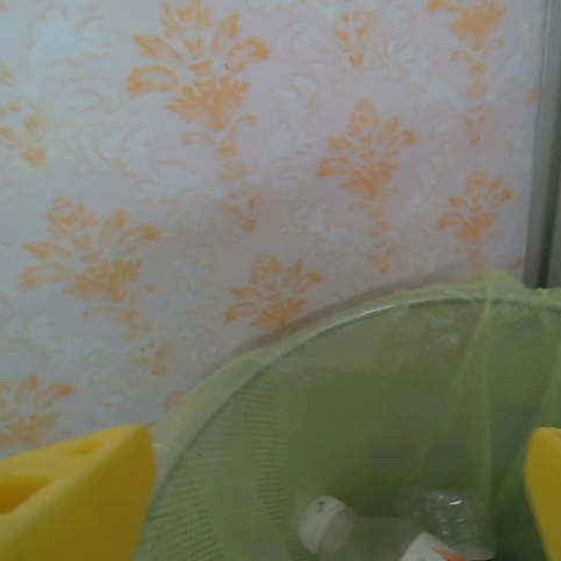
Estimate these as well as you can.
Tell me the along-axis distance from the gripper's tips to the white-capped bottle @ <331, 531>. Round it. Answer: 11 cm forward.
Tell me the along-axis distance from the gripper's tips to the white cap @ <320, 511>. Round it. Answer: 12 cm forward.
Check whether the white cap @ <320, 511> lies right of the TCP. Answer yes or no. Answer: No.
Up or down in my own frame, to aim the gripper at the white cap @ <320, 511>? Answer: Down.
